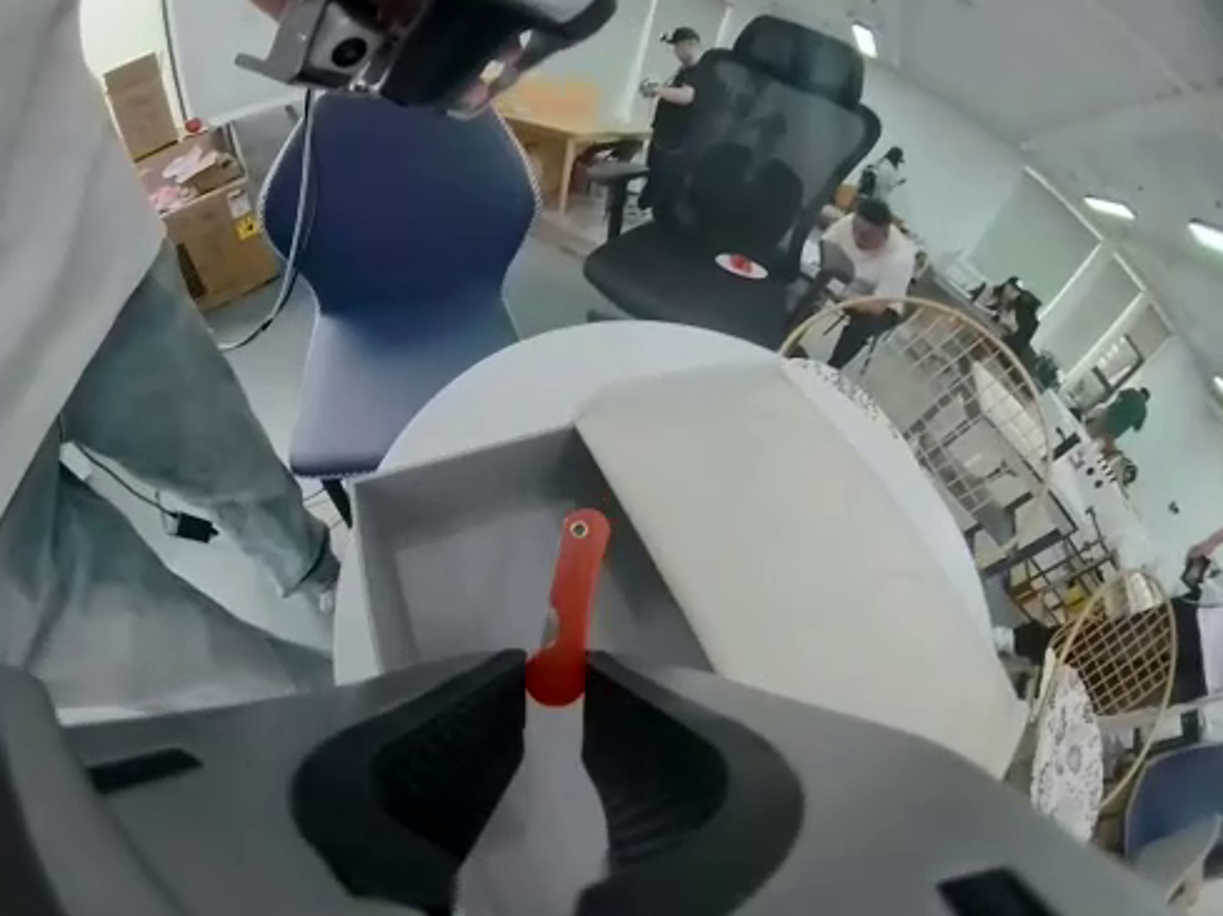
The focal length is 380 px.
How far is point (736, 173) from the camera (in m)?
0.845
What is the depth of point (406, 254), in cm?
57.1
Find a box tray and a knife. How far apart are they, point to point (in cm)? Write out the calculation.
Box tray: at (421, 566), depth ≈ 18.8 cm
Knife: at (566, 591), depth ≈ 11.1 cm
Difference across the image ≈ 7.6 cm
Depth difference = 18.8 − 11.1 = 7.7 cm
Distance = √(difference across the image² + depth difference²) = √(7.6² + 7.7²) = 10.8 cm
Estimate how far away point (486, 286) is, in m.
0.683
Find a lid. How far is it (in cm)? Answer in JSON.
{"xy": [766, 491], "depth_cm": 15.7}
